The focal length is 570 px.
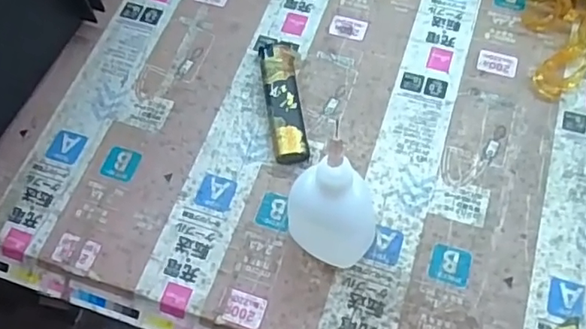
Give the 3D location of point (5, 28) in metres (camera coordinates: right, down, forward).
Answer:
(-0.151, -0.071, 0.301)

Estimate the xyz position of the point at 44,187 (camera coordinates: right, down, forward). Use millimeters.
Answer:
(-141, 13, 326)

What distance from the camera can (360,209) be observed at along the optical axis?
259mm

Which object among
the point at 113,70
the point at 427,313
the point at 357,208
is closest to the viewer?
the point at 357,208

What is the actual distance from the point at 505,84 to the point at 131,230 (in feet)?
0.774

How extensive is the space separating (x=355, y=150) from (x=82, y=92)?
0.566 ft

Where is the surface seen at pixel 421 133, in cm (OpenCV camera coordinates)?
(7.5, -1.8, 33.6)

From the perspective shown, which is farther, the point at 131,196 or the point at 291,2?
the point at 291,2

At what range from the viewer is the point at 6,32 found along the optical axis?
30.3cm

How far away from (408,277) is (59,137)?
8.53 inches

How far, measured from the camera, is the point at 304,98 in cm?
34.7

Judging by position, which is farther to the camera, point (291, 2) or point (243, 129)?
point (291, 2)

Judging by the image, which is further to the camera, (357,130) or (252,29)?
(252,29)

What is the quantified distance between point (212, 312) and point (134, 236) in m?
0.061

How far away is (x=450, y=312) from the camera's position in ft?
0.947

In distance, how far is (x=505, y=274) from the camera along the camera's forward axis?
0.296 meters

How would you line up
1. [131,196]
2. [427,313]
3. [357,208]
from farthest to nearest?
1. [131,196]
2. [427,313]
3. [357,208]

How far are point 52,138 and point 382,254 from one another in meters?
0.204

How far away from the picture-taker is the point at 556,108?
339mm

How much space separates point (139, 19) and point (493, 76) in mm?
231

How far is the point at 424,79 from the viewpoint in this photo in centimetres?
35.3

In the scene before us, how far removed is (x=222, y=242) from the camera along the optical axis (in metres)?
0.309

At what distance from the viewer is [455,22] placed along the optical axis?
37.1cm
